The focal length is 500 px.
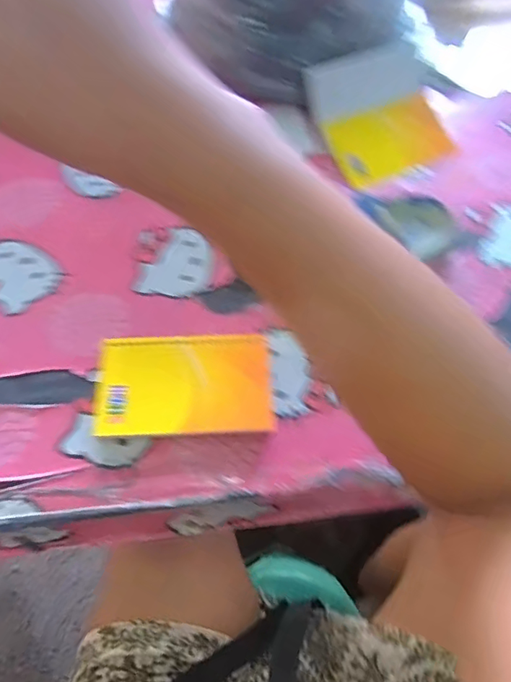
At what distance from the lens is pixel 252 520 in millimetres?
411

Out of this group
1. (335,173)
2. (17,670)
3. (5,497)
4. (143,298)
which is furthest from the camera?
(17,670)

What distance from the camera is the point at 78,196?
48.8cm

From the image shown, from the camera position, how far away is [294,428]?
386mm

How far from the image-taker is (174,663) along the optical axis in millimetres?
442

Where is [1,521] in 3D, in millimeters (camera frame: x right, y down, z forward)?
(-179, 127, 352)

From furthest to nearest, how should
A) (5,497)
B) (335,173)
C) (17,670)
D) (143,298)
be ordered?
(17,670), (335,173), (143,298), (5,497)

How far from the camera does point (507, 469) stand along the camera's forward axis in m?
0.189

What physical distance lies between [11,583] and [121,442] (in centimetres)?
95.5

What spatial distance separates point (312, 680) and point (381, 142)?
0.540 m

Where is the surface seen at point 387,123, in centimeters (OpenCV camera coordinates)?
(14.2, -23.3, 53.4)

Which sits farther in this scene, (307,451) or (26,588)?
(26,588)

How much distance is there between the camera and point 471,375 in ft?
0.641

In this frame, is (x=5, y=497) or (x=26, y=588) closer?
(x=5, y=497)

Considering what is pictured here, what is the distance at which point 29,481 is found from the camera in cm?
36.1

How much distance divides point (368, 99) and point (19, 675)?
1240mm

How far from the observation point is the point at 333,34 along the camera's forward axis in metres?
0.490

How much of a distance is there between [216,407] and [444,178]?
0.339 meters

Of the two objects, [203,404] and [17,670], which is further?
[17,670]

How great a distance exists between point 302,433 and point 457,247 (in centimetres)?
23.7

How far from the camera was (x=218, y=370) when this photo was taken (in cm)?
39.0

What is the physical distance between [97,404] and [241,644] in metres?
0.269

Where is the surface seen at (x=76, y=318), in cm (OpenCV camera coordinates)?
(-15.4, -2.0, 43.0)
